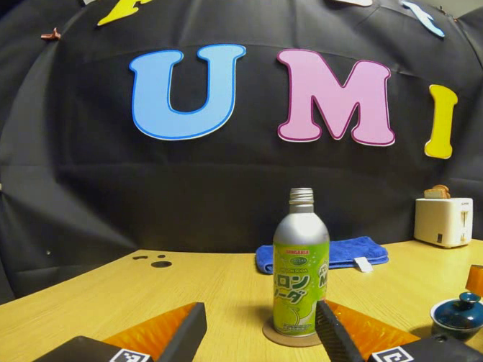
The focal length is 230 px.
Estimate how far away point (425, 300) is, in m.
0.244
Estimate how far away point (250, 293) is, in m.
0.346
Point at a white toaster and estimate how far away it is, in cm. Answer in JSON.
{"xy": [443, 215], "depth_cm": 49.5}
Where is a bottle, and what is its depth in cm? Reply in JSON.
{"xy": [303, 237], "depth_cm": 20.9}
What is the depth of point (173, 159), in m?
0.498
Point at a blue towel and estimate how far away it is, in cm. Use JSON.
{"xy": [354, 247], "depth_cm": 51.8}
